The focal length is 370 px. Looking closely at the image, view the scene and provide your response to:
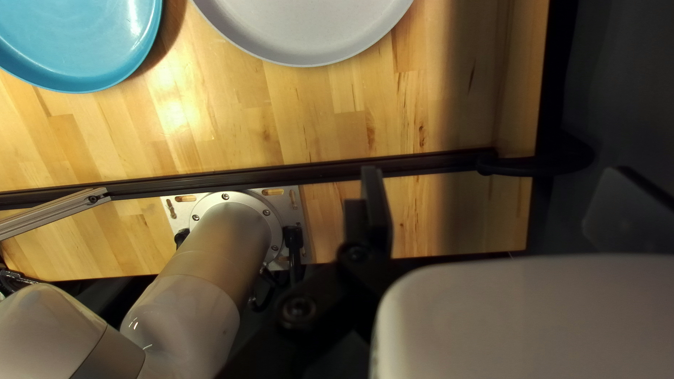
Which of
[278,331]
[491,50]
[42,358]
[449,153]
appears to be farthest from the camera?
[449,153]

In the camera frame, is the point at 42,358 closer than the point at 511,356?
No

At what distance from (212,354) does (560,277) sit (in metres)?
0.297

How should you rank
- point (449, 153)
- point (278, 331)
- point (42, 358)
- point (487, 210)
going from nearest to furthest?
1. point (278, 331)
2. point (42, 358)
3. point (449, 153)
4. point (487, 210)

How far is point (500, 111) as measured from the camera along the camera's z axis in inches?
16.24

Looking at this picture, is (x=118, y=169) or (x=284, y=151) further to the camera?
(x=118, y=169)

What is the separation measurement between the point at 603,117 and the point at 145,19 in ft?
1.674

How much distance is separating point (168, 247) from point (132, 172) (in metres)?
0.121

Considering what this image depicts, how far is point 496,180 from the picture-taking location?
17.73 inches

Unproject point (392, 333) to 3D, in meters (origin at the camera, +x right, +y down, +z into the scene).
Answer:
(0.011, 0.027, 0.068)

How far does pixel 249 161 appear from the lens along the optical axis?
46.5 cm

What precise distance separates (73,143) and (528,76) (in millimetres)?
547

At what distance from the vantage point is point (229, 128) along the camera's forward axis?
0.448 metres

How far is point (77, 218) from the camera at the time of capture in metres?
0.525

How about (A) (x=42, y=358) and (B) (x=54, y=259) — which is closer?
(A) (x=42, y=358)

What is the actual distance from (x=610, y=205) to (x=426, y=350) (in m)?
0.112

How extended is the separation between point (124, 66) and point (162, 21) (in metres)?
0.067

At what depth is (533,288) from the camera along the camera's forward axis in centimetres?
7.2

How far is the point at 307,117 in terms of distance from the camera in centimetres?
43.3

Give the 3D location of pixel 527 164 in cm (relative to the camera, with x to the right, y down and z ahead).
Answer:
(21.4, -2.5, 40.9)

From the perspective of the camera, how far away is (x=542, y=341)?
0.062 m

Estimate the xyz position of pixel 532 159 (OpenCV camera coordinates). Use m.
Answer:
(0.221, -0.031, 0.413)

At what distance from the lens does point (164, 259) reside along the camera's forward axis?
0.549 m
